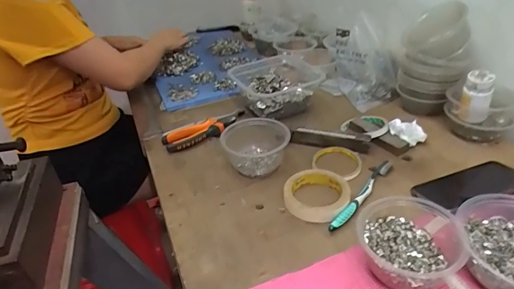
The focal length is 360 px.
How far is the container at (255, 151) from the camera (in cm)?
63.8
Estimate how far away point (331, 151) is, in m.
0.626
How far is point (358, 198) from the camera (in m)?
0.548
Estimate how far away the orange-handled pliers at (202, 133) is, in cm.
73.0
